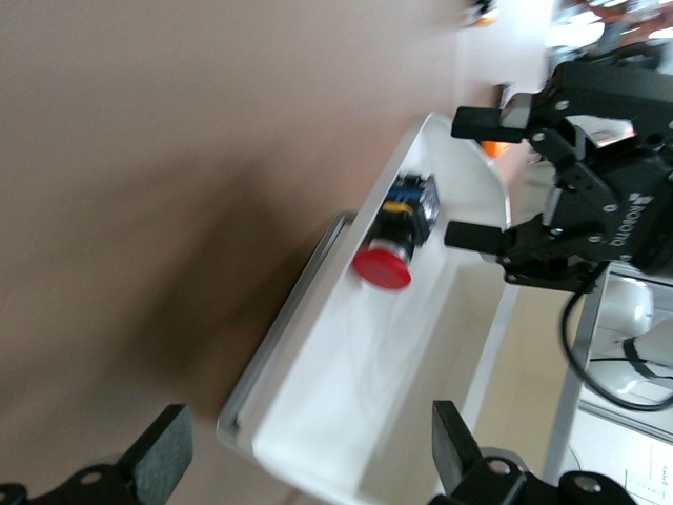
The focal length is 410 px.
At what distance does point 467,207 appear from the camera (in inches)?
14.84

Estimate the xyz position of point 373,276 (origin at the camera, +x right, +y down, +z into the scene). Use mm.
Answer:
(24, 14, 295)

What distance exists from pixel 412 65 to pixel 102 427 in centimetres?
54.9

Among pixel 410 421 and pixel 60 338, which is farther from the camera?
pixel 410 421

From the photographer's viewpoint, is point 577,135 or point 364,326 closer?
point 577,135

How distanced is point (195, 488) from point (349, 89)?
45.2 cm

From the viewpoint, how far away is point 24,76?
22.0 cm

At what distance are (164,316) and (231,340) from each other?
85 millimetres

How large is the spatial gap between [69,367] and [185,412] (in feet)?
0.599

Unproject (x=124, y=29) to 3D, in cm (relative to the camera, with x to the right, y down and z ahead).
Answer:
(-13.6, -14.3, 25.5)

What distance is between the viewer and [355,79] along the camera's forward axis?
0.465 meters

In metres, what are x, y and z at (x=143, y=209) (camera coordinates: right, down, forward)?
(-0.142, -0.034, 0.293)

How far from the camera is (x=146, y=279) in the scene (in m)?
0.308

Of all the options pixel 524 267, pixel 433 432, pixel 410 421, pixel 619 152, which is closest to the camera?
pixel 433 432

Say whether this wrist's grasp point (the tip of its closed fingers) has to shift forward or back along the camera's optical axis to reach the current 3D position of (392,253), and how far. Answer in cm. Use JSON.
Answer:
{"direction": "forward", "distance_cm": 11.7}

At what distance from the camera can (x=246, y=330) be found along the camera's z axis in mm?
412

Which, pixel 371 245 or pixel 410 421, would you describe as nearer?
pixel 371 245

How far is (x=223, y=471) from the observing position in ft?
1.424

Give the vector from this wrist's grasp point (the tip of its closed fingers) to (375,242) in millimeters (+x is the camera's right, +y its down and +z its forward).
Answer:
(36, -72, 122)

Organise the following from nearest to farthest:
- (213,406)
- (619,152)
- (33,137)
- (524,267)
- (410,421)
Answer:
(33,137), (619,152), (524,267), (410,421), (213,406)

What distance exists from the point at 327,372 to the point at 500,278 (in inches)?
8.07

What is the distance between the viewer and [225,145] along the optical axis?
1.112ft

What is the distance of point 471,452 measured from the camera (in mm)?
114

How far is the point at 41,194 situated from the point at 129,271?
0.256ft

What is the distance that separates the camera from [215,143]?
32.9 cm

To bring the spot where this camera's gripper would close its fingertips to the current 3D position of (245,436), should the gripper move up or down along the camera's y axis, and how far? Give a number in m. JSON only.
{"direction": "down", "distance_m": 0.037}

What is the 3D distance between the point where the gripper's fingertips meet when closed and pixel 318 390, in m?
0.138
